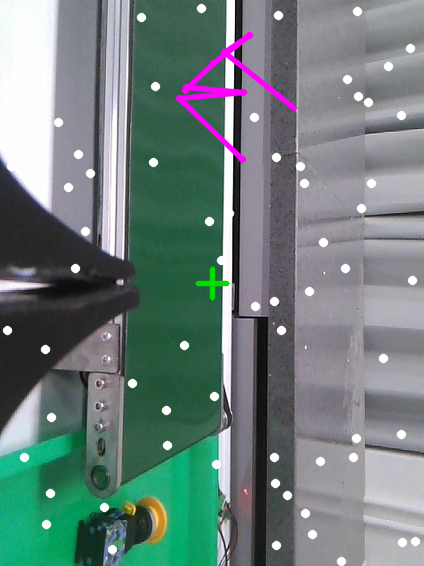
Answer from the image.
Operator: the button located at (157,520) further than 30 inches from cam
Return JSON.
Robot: {"estimate": false}
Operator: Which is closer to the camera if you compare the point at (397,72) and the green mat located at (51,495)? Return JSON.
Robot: {"estimate": "green mat located at (51,495)"}
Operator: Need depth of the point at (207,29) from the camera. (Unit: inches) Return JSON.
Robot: {"estimate_in": 16.0}
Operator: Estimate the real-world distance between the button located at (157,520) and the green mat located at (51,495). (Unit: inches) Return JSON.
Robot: {"estimate_in": 4.4}
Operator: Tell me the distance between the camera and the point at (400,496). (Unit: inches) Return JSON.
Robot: {"estimate_in": 42.1}
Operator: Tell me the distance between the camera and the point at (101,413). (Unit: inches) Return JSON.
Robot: {"estimate_in": 11.5}
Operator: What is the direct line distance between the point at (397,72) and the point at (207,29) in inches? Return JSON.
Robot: {"estimate_in": 37.9}
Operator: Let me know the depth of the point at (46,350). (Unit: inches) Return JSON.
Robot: {"estimate_in": 2.8}
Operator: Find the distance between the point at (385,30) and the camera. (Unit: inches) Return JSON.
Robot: {"estimate_in": 46.9}
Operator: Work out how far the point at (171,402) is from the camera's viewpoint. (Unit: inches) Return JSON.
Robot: {"estimate_in": 13.7}
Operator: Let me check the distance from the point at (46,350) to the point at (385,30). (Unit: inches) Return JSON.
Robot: {"estimate_in": 55.0}
